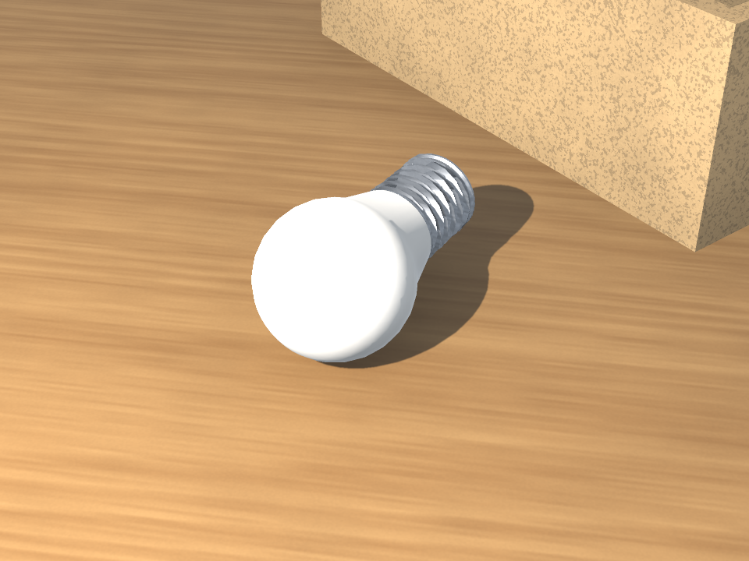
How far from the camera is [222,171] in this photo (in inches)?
16.54

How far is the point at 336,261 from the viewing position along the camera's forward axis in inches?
12.16

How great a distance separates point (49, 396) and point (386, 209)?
0.334 ft

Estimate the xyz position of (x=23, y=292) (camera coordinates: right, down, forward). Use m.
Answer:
(-0.103, 0.004, 0.364)

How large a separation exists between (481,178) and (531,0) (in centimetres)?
6.0

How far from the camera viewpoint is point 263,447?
310 millimetres

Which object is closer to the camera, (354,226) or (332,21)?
(354,226)

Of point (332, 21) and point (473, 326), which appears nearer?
point (473, 326)

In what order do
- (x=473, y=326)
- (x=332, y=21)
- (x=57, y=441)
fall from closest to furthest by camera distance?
(x=57, y=441) < (x=473, y=326) < (x=332, y=21)

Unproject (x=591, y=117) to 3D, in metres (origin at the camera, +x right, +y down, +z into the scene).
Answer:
(0.069, -0.052, 0.396)

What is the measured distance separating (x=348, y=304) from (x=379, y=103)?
0.547 ft

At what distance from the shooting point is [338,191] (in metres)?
0.409

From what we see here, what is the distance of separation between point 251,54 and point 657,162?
18.6 centimetres

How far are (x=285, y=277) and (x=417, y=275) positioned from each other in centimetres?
4.0

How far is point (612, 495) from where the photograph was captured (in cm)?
29.6

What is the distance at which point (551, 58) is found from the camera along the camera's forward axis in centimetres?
40.1

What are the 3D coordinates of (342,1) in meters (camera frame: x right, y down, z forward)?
(-0.013, -0.111, 0.489)

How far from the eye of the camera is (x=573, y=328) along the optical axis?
0.349m

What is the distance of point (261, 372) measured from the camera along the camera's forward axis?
0.334 meters

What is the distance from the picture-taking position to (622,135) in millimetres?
387

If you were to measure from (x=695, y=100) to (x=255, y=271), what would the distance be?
0.452 feet

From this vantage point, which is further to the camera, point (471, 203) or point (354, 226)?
point (471, 203)

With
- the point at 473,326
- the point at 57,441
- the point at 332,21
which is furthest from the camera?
the point at 332,21
